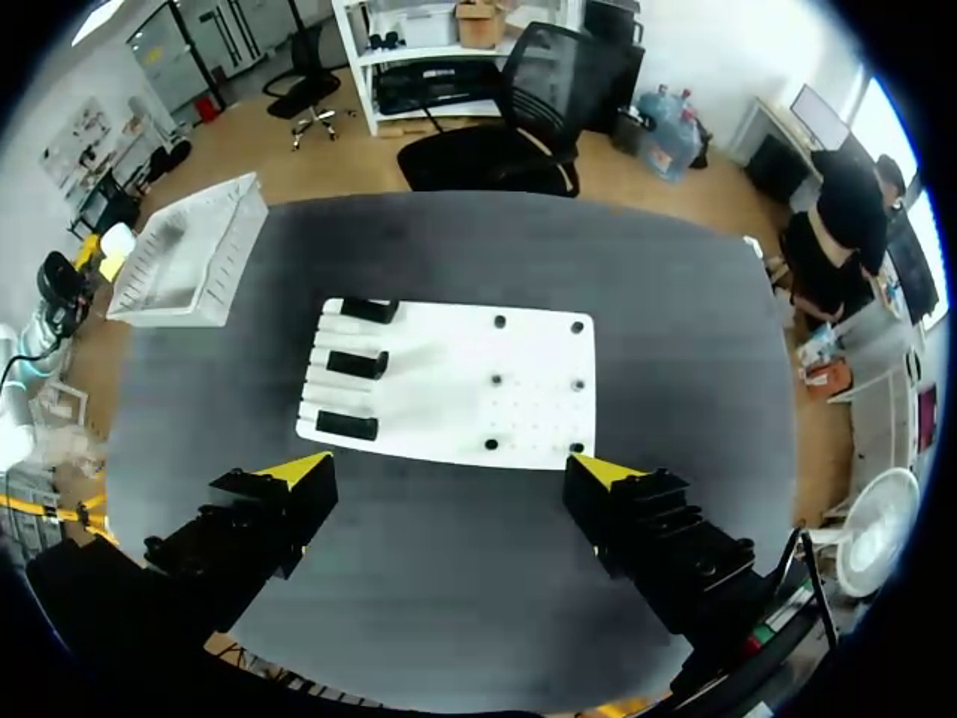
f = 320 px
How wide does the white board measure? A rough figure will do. around 6 in
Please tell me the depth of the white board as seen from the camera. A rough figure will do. around 12 in
